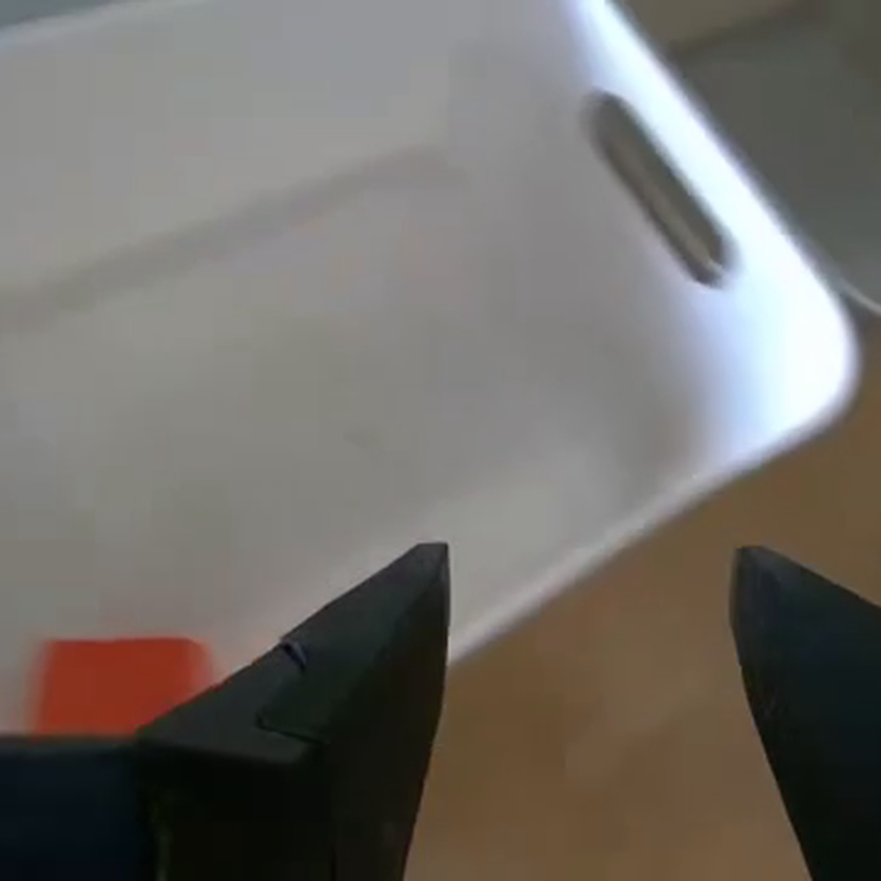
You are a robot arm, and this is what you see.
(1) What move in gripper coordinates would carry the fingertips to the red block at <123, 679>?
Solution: It's 9.0 centimeters left, 4.0 centimeters down and 3.2 centimeters forward.
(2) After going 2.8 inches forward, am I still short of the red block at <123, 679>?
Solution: no
